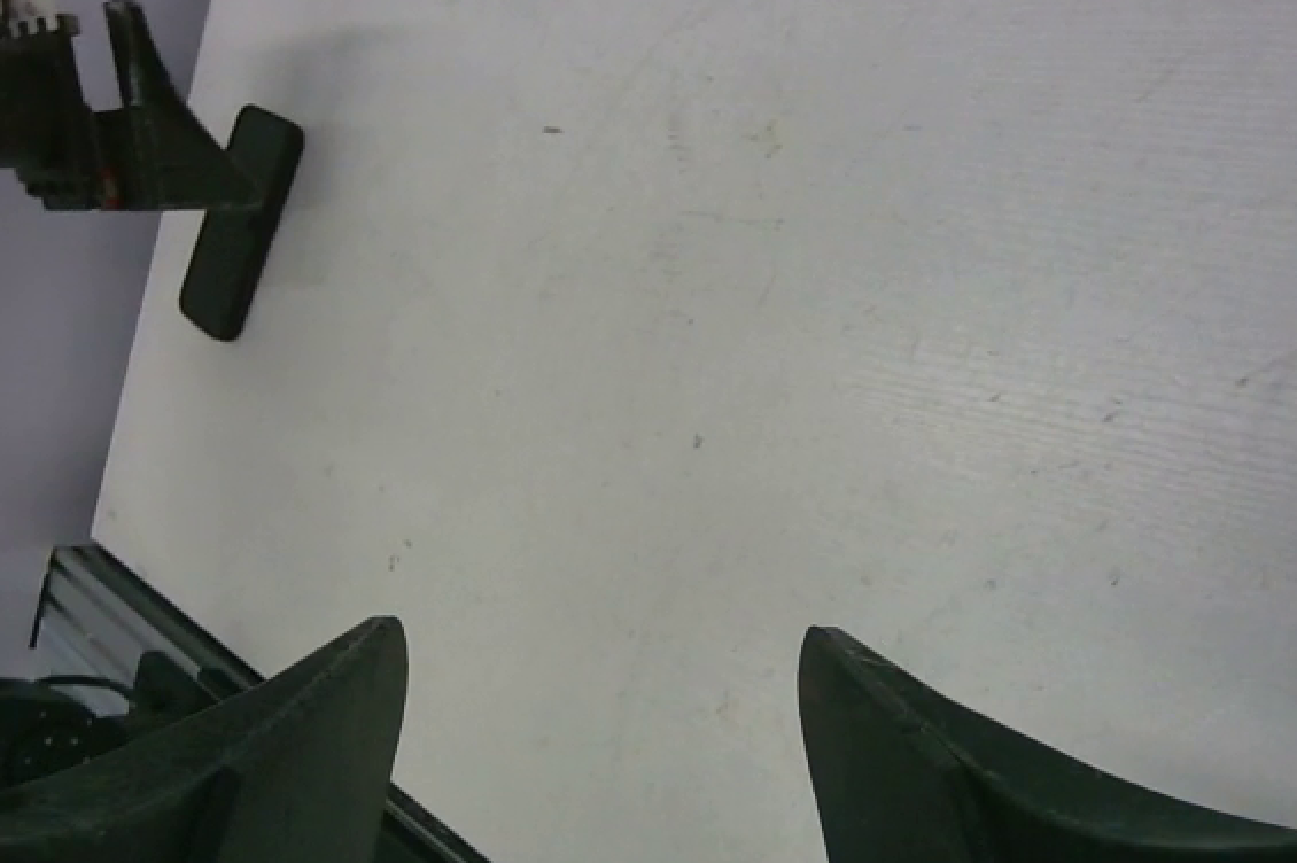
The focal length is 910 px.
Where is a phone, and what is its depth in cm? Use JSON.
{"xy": [235, 242], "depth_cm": 59.4}
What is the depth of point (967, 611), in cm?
30.7
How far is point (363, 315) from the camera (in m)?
0.521
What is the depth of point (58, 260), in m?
0.692
